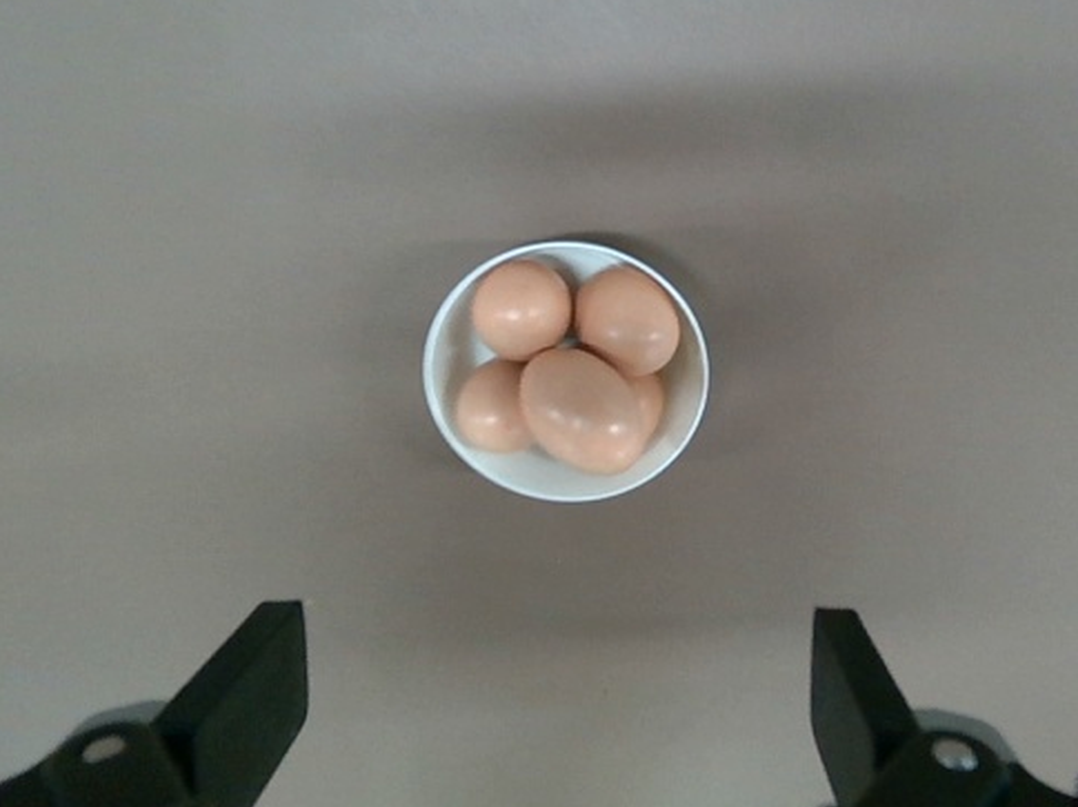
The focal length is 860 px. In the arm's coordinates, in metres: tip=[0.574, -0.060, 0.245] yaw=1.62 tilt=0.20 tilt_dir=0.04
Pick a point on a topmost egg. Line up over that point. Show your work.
Topmost egg: at (625, 314)
Where the gripper would land: (592, 306)
Error right in the picture ≈ 0.013 m
Error up in the picture ≈ -0.002 m
Picture right, in the arm's axes = (cos(yaw), sin(yaw)) = (cos(1.62), sin(1.62)) = (-0.049, 0.999)
Picture up, in the arm's axes = (-sin(yaw), cos(yaw)) = (-0.999, -0.049)
Move = error right · picture right + error up · picture up = 0.013 · (-0.049, 0.999) + (-0.002) · (-0.999, -0.049) = (0.001, 0.013) m
New position = tip + move = (0.574, -0.060) + (0.001, 0.013) = (0.575, -0.047) m
Length of the move = √(0.001² + 0.013²) = 0.013 m
Lined up already (within 0.02 m)? 0.013 < 0.02, so yes
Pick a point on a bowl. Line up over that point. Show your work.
Bowl: at (532, 474)
Where the gripper would land: (592, 306)
Error right in the picture ≈ -0.030 m
Error up in the picture ≈ -0.083 m
Picture right, in the arm's axes = (cos(yaw), sin(yaw)) = (cos(1.62), sin(1.62)) = (-0.049, 0.999)
Picture up, in the arm's axes = (-sin(yaw), cos(yaw)) = (-0.999, -0.049)
Move = error right · picture right + error up · picture up = -0.030 · (-0.049, 0.999) + (-0.083) · (-0.999, -0.049) = (0.084, -0.026) m
New position = tip + move = (0.574, -0.060) + (0.084, -0.026) = (0.658, -0.086) m
Length of the move = √(0.084² + (-0.026)²) = 0.088 m
Lined up already (within 0.02 m)? 0.088 ≥ 0.02, so no
